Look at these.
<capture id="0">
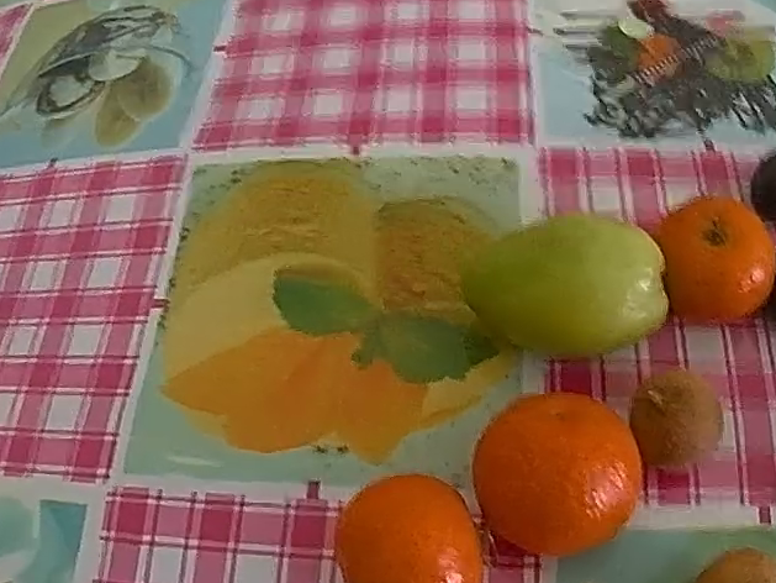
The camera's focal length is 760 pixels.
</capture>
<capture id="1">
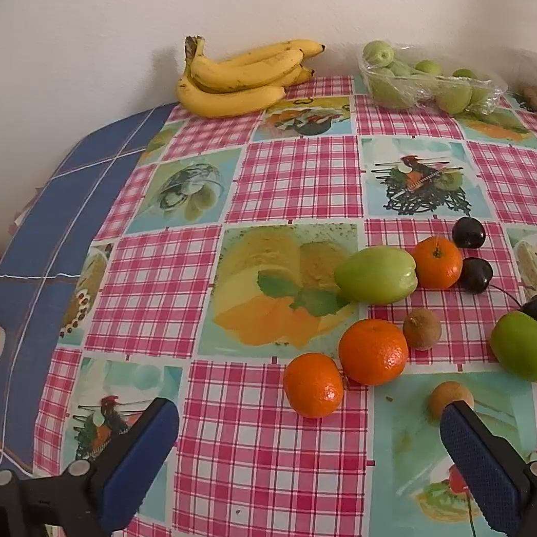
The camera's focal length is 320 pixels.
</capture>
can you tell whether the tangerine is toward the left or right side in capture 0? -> right
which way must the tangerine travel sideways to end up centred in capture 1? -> left
